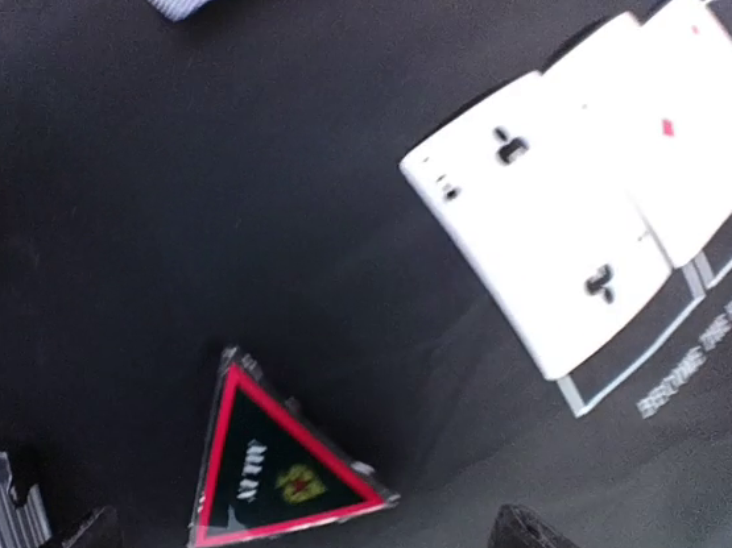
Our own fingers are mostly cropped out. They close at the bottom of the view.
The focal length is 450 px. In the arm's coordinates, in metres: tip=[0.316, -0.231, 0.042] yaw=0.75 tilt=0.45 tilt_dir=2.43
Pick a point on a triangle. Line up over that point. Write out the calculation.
Triangle: pixel (273, 480)
Spot straight below the gripper: (313, 490)
Error right in the picture ≈ -0.011 m
Error up in the picture ≈ 0.002 m
Picture right, in the arm's axes = (cos(yaw), sin(yaw)) = (cos(0.75), sin(0.75)) = (0.732, 0.682)
Picture up, in the arm's axes = (-sin(yaw), cos(yaw)) = (-0.682, 0.732)
Move = error right × picture right + error up × picture up = -0.011 × (0.732, 0.682) + 0.002 × (-0.682, 0.732) = (-0.009, -0.006) m
Target = tip + move = (0.316, -0.231) + (-0.009, -0.006) = (0.307, -0.237) m
Length of the move = √((-0.009)² + (-0.006)²) = 0.011 m
Lined up to begin with (within 0.02 m)? 0.011 < 0.02, so yes
